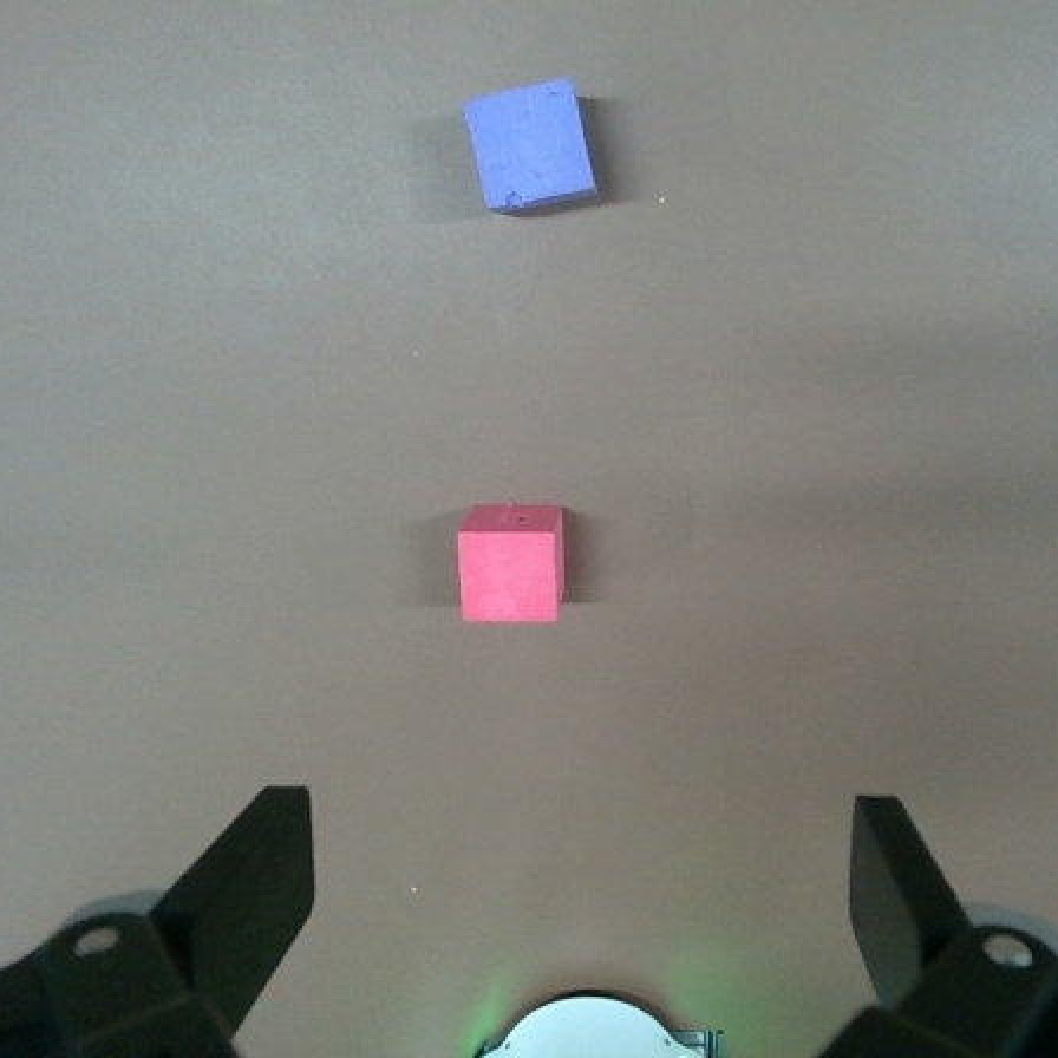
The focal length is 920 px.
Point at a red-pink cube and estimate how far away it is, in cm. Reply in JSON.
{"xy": [508, 565], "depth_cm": 56.5}
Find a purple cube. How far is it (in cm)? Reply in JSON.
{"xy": [527, 145], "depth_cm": 50.1}
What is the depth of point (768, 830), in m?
0.682
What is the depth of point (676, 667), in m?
0.647
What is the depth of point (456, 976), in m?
0.717
